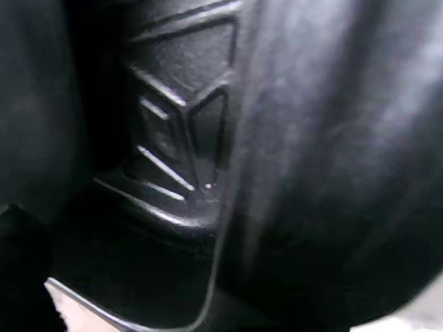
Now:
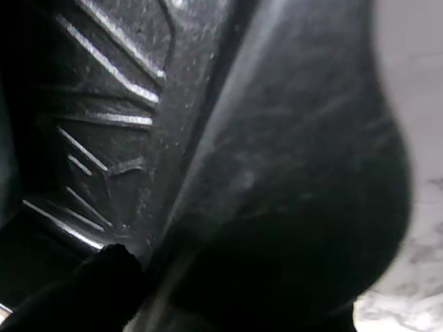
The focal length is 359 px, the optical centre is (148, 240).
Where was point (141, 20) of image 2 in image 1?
out of view
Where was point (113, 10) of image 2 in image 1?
out of view
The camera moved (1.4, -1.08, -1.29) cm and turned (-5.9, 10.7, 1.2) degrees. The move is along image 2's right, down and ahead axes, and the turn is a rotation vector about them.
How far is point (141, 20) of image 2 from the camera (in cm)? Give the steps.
In image 1: out of view, so can't triangulate
Depth by eye ≈ 9.2 cm
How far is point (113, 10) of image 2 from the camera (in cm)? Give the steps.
In image 1: out of view, so can't triangulate
Depth by eye ≈ 9.4 cm
